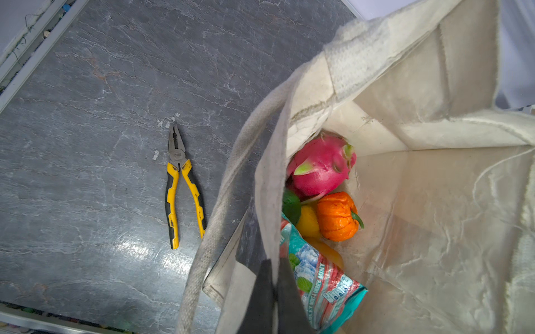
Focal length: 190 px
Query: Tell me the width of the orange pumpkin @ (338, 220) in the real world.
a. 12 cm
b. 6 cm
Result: b
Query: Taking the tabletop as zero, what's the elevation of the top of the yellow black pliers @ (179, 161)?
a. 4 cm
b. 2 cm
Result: b
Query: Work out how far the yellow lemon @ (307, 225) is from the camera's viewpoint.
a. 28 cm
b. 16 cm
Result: a
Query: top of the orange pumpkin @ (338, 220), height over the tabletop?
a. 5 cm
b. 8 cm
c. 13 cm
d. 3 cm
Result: c
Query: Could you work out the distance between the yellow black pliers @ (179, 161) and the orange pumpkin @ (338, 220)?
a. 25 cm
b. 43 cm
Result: a
